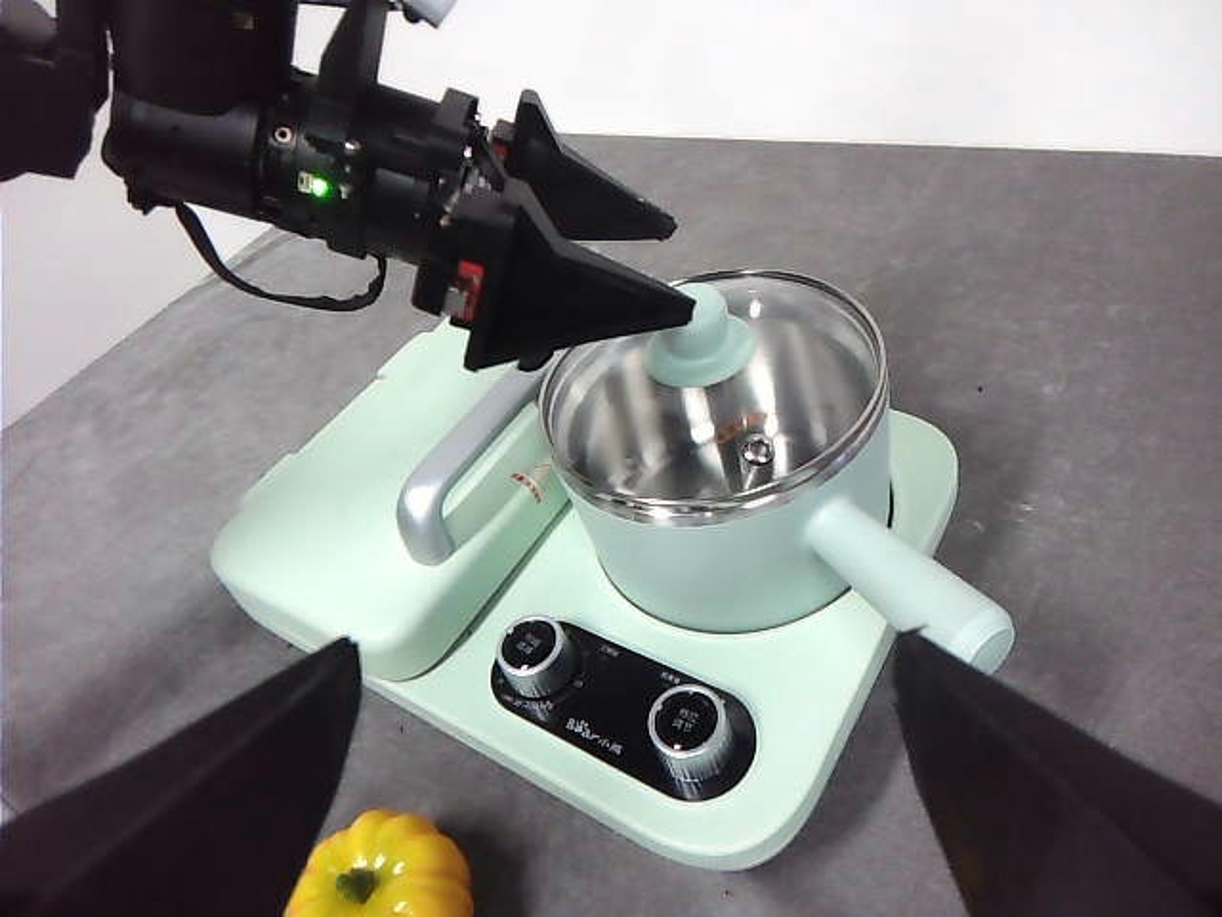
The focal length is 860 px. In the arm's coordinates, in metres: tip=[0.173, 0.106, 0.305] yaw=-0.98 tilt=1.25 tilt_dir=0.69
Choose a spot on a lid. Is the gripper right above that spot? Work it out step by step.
Lid: pixel (757, 362)
Going straight down, the gripper lands: below the image
Error right in the image ≈ 0.023 m
Error up in the image ≈ 0.240 m
Image right, in the arm's axes = (cos(yaw), sin(yaw)) = (cos(-0.98), sin(-0.98)) = (0.557, -0.830)
Image up, in the arm's axes = (-sin(yaw), cos(yaw)) = (0.830, 0.557)
Move = error right × image right + error up × image up = 0.023 × (0.557, -0.830) + 0.240 × (0.830, 0.557) = (0.212, 0.115) m
Goal = tip + move = (0.173, 0.106) + (0.212, 0.115) = (0.385, 0.221) m
Length of the move = √(0.212² + 0.115²) = 0.241 m
Lined up (within 0.02 m)? 0.241 ≥ 0.02, so no
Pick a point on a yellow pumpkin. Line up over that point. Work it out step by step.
Yellow pumpkin: pixel (392, 868)
Going straight down, the gripper lands: below the image
Error right in the image ≈ -0.168 m
Error up in the image ≈ 0.089 m
Image right, in the arm's axes = (cos(yaw), sin(yaw)) = (cos(-0.98), sin(-0.98)) = (0.557, -0.830)
Image up, in the arm's axes = (-sin(yaw), cos(yaw)) = (0.830, 0.557)
Move = error right × image right + error up × image up = -0.168 × (0.557, -0.830) + 0.089 × (0.830, 0.557) = (-0.020, 0.189) m
Goal = tip + move = (0.173, 0.106) + (-0.020, 0.189) = (0.153, 0.295) m
Length of the move = √((-0.020)² + 0.189²) = 0.190 m
Lined up before the move (within 0.02 m)? 0.190 ≥ 0.02, so no
